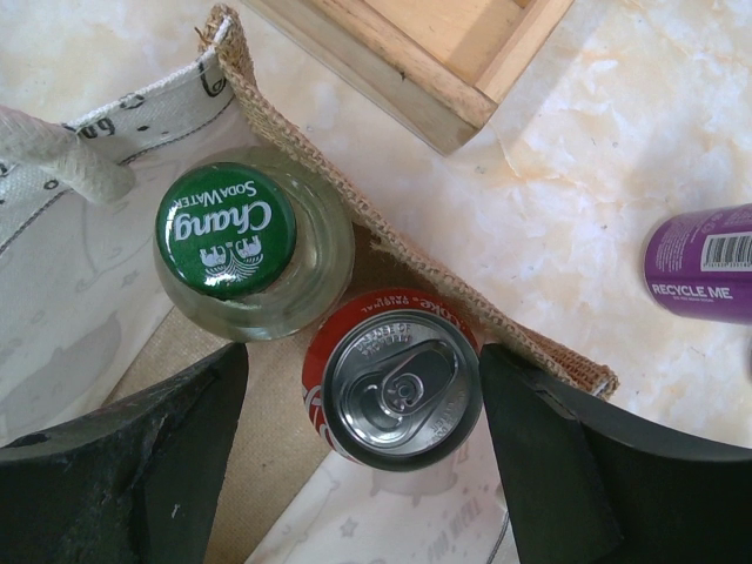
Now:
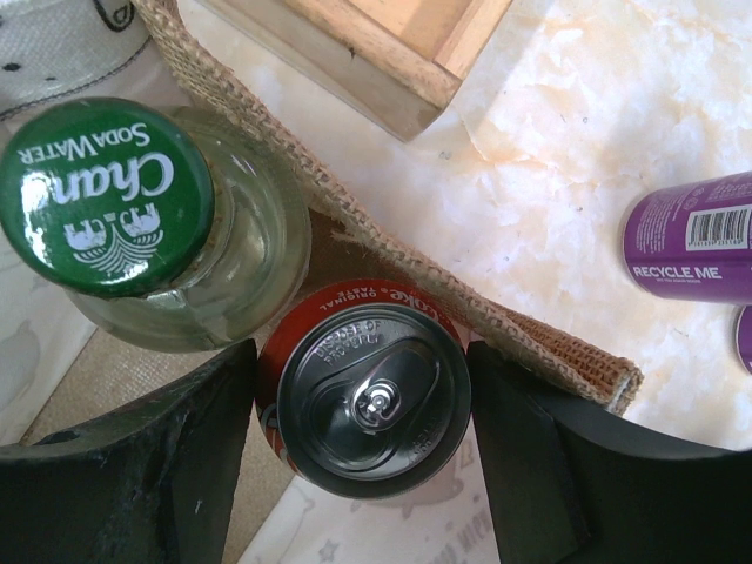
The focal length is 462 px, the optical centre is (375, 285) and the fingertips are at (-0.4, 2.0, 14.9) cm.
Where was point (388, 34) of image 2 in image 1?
[435, 62]
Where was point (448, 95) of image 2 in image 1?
[484, 117]
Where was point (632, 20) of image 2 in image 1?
[667, 54]
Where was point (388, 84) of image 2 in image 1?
[432, 104]
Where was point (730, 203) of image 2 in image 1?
[744, 229]
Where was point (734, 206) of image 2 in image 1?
[747, 231]
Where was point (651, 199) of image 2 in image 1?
[673, 221]
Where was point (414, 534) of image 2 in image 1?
[419, 519]
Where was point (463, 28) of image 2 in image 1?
[502, 59]
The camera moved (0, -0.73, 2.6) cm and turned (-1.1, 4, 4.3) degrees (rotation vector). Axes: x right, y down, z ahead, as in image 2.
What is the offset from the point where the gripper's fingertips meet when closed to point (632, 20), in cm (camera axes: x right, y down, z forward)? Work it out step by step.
Match in image 1: (667, 54)
Lens distortion: small
Without the rotation = (667, 54) rotated by (1.1, -4, -4.3) degrees = (609, 33)
Shift in x = 609 - 632 = -23 px
Pixels from centre = 609 - 375 = 234 px
Depth = (focal length * move right - pixels from centre * move ahead) / shift = (462 * 0 - 234 * 2.6) / (-23) = (0 - 608.4) / (-23) = -608.4 / (-23) = 26.5 cm
Right of the camera: about 15.0 cm
Down from the camera: about -15.5 cm
Offset = (right, down, depth) - fingertips = (15.0, -15.5, 26.5) - (-0.4, 2.0, 14.9) = (15.4, -17.5, 11.6) cm
If I closed now, would that point be between the fingertips? no
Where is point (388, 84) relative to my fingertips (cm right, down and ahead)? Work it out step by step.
Match in image 1: (432, 104)
Lens distortion: small
Without the rotation = (432, 104) rotated by (1.1, -4, -4.3) degrees = (386, 92)
Shift in y = 92 - 84 = 8 px, too small to triangulate
Estimated depth: about 19.2 cm
Right of the camera = (x - centre x) * depth / focal length = (388 - 375) * 19.2 / 462 = 0.5 cm
Down from the camera = (y - centre y) * depth / focal length = (84 - 285) * 19.2 / 462 = -8.4 cm
Offset = (right, down, depth) - fingertips = (0.5, -8.4, 19.2) - (-0.4, 2.0, 14.9) = (0.9, -10.4, 4.3) cm
If I closed now, would that point be between the fingertips? no
